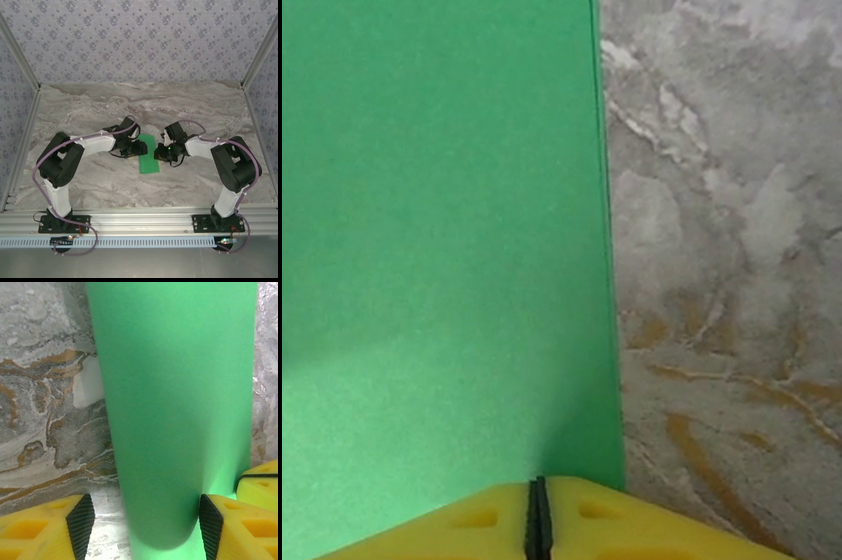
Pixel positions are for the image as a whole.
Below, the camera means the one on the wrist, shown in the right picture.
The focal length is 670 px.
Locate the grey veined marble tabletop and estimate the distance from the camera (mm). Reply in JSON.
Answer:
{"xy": [839, 190], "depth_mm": 64}

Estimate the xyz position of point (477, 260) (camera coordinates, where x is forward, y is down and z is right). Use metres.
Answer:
(0.085, -0.003, -0.011)

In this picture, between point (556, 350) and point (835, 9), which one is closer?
point (835, 9)

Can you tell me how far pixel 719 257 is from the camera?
72mm

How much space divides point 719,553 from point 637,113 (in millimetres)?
47

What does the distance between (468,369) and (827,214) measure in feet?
0.163

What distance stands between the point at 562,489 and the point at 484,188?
0.129ft

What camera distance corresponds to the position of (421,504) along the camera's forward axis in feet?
0.333

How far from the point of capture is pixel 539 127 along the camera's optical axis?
7.7 cm

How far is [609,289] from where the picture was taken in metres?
0.080

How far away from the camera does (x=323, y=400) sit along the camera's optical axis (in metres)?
0.101

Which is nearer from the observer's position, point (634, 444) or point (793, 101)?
point (793, 101)

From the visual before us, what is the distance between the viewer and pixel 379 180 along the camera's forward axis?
86 mm

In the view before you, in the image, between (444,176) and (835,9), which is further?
(444,176)

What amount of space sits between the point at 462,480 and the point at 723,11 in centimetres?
7.1

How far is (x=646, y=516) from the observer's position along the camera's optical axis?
0.256 feet

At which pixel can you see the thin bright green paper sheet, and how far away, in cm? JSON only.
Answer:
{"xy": [325, 104], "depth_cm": 8.5}

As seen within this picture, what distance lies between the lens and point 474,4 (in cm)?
7.5

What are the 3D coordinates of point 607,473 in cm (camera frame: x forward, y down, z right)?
(8.8, 2.5, 0.6)
